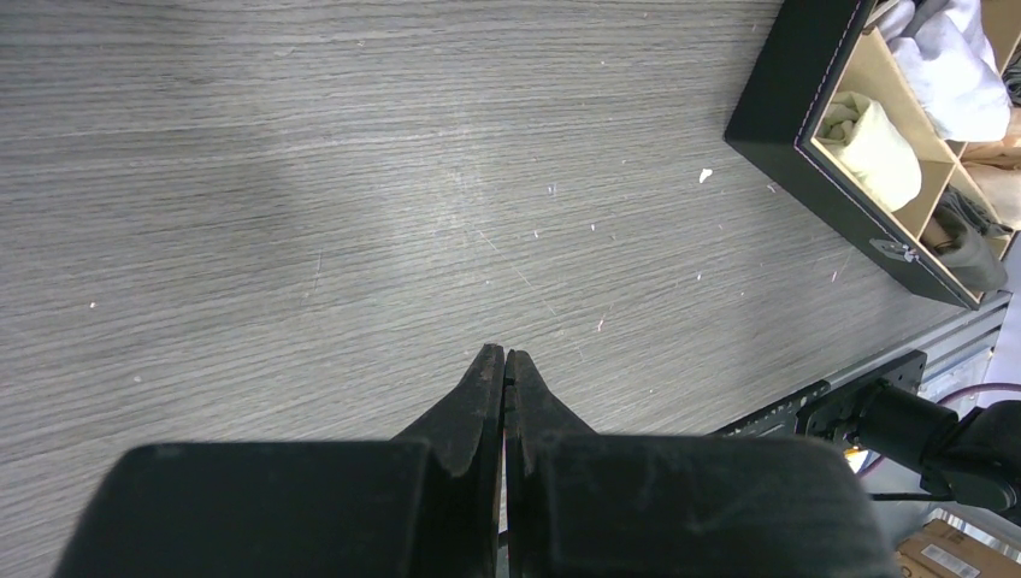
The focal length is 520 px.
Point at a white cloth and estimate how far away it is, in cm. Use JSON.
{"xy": [860, 137], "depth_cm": 27.9}
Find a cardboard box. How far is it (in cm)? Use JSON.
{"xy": [940, 553], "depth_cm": 63.8}
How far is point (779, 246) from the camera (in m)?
0.356
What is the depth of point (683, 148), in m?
0.284
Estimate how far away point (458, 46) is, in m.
0.206
